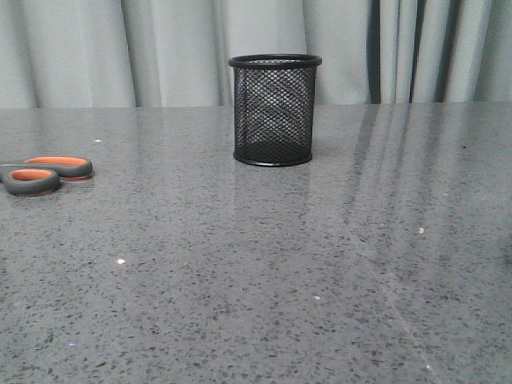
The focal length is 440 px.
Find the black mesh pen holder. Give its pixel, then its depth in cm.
(275, 111), 40.4 cm
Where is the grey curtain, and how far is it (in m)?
(50, 53), 0.715 m
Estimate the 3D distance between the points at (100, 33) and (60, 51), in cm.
9.9
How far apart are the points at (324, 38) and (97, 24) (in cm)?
35.6
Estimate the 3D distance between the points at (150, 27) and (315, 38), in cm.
26.7
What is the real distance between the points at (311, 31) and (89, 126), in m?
0.403
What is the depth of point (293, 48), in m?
0.666
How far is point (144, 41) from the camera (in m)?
0.712
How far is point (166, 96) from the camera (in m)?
0.704
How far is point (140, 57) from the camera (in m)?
0.724
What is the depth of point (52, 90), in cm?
73.5
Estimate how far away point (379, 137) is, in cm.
73.6
